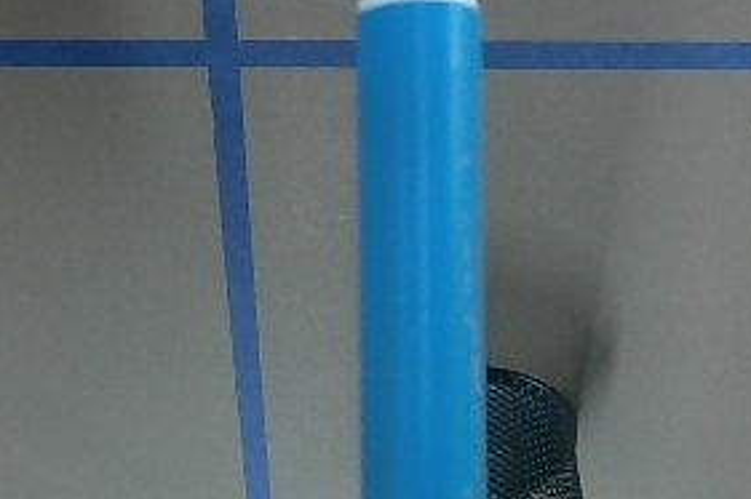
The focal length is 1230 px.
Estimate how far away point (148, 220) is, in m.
0.423
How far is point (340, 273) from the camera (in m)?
0.436
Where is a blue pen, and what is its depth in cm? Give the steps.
Position in the image: (420, 49)
Edges: (361, 391), (481, 390)
Size in pixels = √((481 − 361)² + (391 − 390)²) = 120 px
Real size ≈ 1.3 cm
Depth = focal length × real size ÷ size in pixels = 1230 × 1.3 ÷ 120 = 13.3 cm
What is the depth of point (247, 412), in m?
0.486
